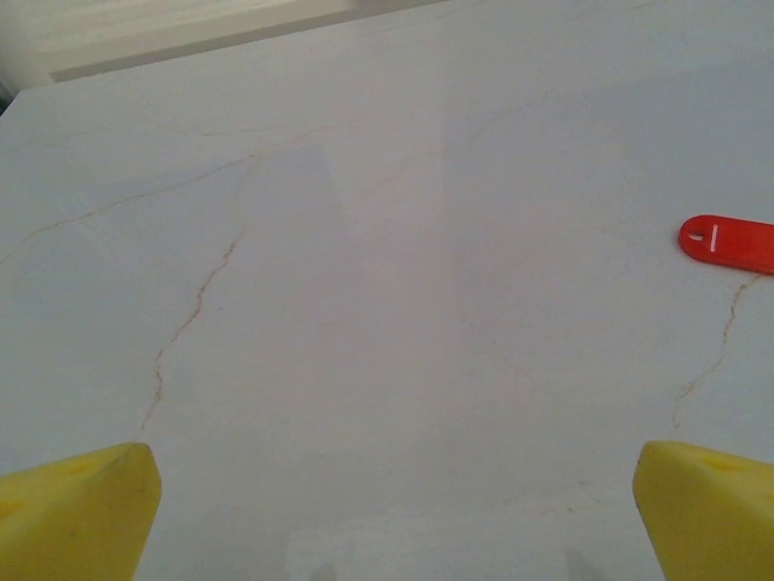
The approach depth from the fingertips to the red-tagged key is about 9.9 centimetres.
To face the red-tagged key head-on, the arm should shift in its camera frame up.
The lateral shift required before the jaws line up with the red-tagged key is 12.3 centimetres right.
